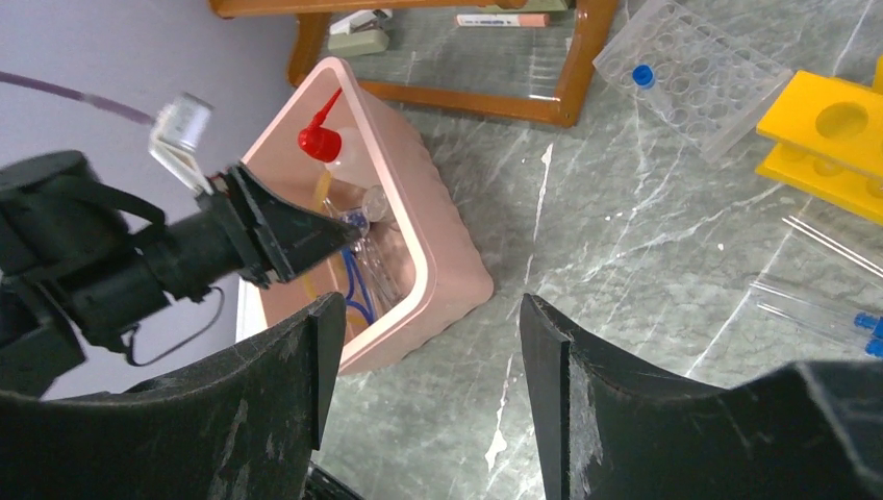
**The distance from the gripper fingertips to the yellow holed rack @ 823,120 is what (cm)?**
26.0 centimetres

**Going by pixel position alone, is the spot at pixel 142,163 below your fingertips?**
no

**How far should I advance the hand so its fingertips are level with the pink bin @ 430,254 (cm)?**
13.7 centimetres

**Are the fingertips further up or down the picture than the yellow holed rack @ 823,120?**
down

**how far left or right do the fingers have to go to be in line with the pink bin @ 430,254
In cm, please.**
left: 0.9 centimetres

